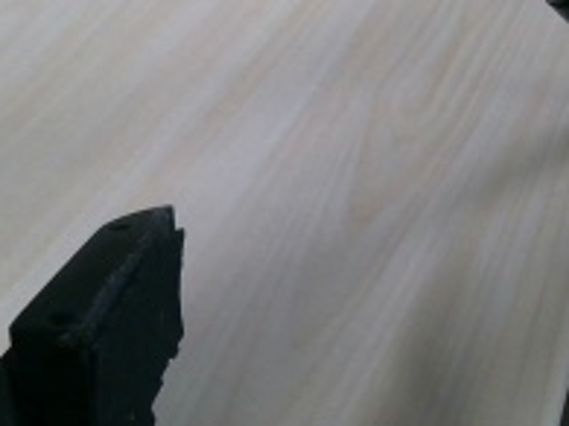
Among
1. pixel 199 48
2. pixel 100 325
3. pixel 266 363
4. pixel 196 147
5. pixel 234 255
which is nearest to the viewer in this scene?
pixel 100 325

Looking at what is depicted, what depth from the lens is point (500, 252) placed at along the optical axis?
0.182 metres

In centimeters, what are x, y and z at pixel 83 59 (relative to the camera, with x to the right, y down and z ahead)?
(-7.4, -5.7, 24.0)

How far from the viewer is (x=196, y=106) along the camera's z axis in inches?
8.77

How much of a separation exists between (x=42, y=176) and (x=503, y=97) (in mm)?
158

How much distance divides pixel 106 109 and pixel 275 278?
0.091 metres

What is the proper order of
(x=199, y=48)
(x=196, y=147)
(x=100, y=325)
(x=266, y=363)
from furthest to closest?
1. (x=199, y=48)
2. (x=196, y=147)
3. (x=266, y=363)
4. (x=100, y=325)

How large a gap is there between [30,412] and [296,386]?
9.7 centimetres

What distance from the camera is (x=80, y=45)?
0.245m

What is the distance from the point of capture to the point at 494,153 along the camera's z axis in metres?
0.205

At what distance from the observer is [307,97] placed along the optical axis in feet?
0.734

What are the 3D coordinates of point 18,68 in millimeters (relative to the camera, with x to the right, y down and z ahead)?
(-97, -53, 238)

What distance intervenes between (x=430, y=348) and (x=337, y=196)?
0.056 meters

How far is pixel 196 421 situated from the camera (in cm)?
15.6

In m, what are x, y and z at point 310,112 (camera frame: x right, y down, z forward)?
(0.009, -0.035, 0.220)

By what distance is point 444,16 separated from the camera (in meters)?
0.250

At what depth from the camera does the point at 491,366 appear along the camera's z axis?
0.161 meters

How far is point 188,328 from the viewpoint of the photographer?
0.563 feet

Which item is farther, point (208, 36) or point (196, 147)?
point (208, 36)

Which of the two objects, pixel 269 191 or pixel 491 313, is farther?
pixel 269 191

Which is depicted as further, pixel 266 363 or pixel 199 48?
pixel 199 48

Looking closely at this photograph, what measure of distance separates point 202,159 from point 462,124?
8.8 centimetres

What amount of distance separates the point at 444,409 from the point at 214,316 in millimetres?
65
